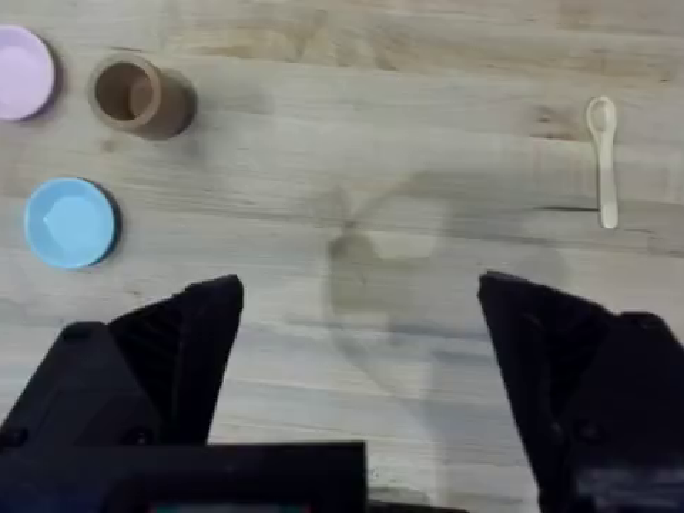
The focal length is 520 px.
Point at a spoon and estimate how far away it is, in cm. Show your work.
Position in the image: (602, 157)
Opposite edges: (598, 97), (613, 228)
Size in pixels = sqrt((613 - 598)^2 + (228 - 97)^2) = 132 px
True size ≈ 11.2 cm
Depth = focal length * true size / size in pixels = 520 * 11.2 / 132 = 44.1 cm
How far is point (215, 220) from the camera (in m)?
0.455
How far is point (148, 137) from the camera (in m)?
0.439
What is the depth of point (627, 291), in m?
0.453
